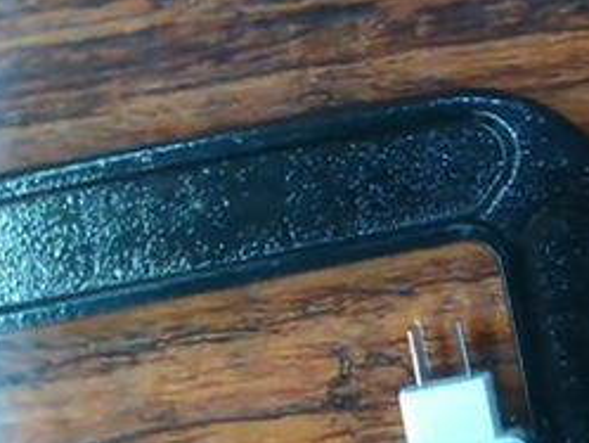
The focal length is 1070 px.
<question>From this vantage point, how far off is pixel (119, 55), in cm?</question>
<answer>roughly 33.9 cm</answer>
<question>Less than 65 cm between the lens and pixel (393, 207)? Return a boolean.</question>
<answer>true</answer>
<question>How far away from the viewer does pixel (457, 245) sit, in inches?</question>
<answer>roughly 12.6 in</answer>
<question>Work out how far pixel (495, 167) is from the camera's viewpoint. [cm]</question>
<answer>roughly 30.3 cm</answer>
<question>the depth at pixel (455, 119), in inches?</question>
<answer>roughly 12.0 in</answer>
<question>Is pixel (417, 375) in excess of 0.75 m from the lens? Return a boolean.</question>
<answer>false</answer>
